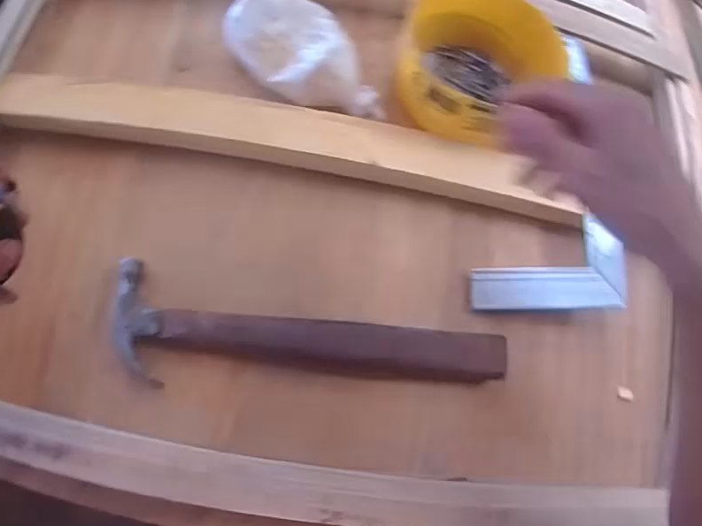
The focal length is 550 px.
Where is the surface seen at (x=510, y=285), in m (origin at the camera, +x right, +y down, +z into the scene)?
(0.147, 0.020, 0.485)

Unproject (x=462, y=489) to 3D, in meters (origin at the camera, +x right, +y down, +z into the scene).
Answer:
(0.094, 0.180, 0.405)

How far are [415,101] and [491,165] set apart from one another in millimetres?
94

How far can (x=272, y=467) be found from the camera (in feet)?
1.234

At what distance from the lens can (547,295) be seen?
486mm

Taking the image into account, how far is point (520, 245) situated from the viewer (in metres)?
0.520

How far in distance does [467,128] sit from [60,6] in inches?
18.16

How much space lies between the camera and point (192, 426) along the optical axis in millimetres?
410

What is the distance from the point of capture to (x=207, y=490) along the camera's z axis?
0.359 m

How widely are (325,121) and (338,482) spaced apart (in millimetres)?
301

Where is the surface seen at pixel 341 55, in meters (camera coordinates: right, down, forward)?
(-0.004, -0.186, 0.466)

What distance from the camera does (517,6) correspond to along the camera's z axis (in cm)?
48.2

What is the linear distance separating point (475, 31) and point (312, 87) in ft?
0.761

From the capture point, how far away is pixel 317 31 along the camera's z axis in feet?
1.526

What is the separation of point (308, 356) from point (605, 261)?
29.6cm

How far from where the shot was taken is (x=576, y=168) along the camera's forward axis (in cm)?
29.5

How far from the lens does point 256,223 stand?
1.504 ft
